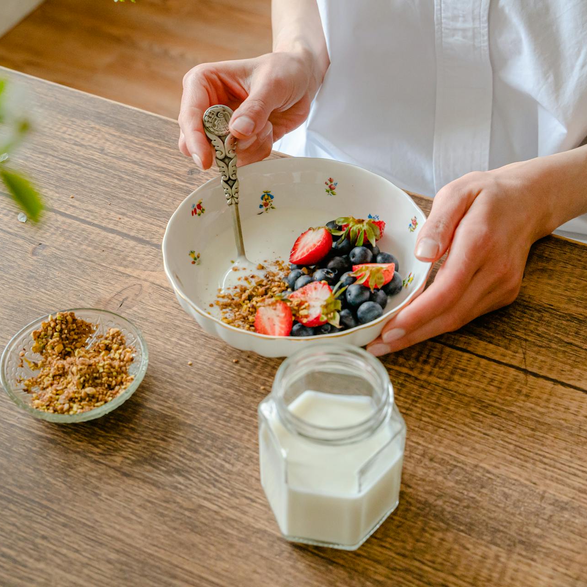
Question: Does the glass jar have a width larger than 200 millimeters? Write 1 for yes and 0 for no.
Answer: 0

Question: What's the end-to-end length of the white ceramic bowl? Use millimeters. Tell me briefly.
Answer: Around 208 millimeters long.

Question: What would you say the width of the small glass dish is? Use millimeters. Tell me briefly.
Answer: About 102 millimeters.

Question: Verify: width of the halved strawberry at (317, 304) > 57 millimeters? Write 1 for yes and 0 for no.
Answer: 0

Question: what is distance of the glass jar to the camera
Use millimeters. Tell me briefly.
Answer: Close to 509 millimeters.

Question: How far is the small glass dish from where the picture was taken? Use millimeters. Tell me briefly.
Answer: The small glass dish sits about 629 millimeters away.

